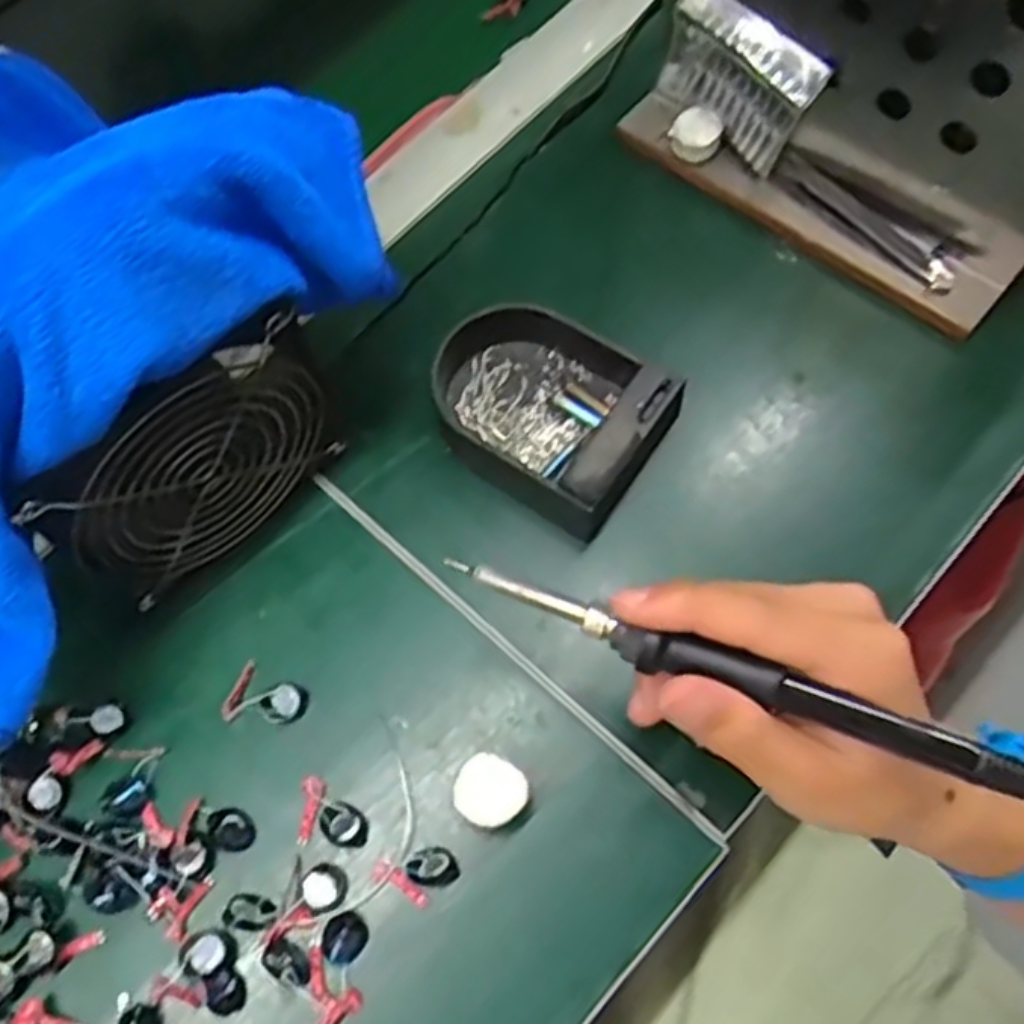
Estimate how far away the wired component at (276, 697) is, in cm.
39.0
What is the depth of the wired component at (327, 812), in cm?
37.2
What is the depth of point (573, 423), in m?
0.40
